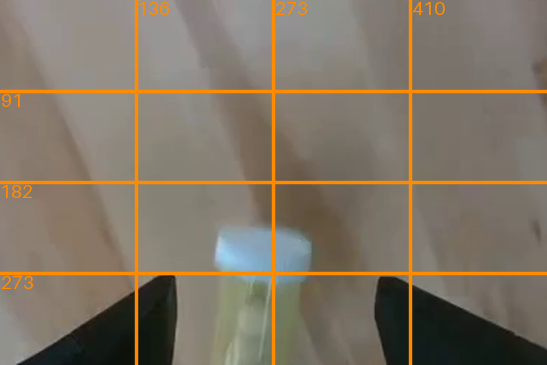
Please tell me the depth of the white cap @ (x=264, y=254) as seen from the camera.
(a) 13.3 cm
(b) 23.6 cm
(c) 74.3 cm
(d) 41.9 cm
(a)
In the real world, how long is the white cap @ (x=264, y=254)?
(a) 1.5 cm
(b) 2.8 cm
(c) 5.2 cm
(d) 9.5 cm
(b)
